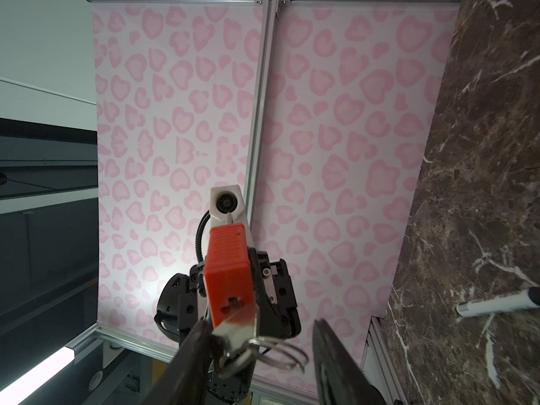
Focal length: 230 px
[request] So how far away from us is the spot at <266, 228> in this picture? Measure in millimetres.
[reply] 669 mm
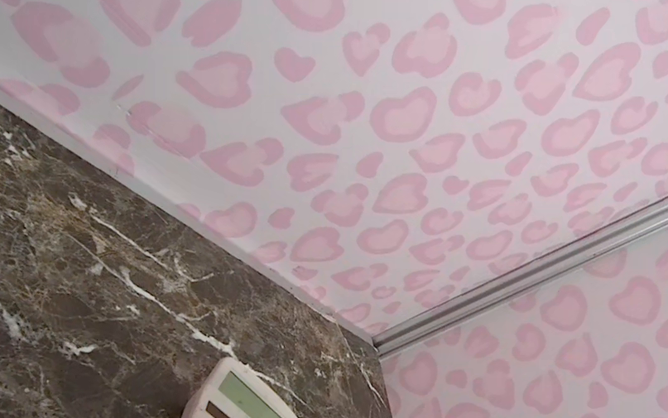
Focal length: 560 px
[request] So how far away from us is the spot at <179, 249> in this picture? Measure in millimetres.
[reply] 576 mm
